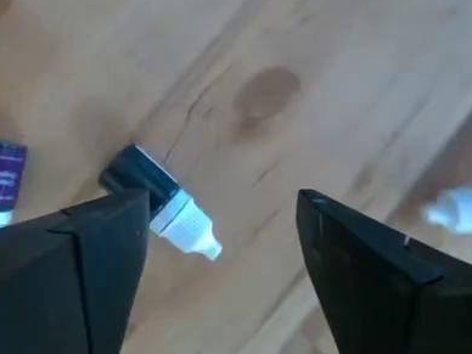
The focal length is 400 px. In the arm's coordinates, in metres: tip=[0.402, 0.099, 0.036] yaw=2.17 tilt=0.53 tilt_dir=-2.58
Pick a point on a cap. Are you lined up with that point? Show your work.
Cap: at (468, 209)
Where the gripper would land: (217, 203)
Offset right in the image ~ 0.085 m
Offset up in the image ~ -0.003 m
Image right, in the arm's axes = (cos(yaw), sin(yaw)) = (cos(2.17), sin(2.17)) = (-0.564, 0.826)
Image up, in the arm's axes = (-sin(yaw), cos(yaw)) = (-0.826, -0.564)
Move = offset right * image right + offset up * image up = 0.085 * (-0.564, 0.826) + (-0.003) * (-0.826, -0.564) = (-0.045, 0.072) m
Target = tip + move = (0.402, 0.099) + (-0.045, 0.072) = (0.357, 0.171) m
Length of the move = sqrt((-0.045)**2 + 0.072**2) = 0.085 m
Lined up (within 0.02 m)? 0.085 >= 0.02, so no
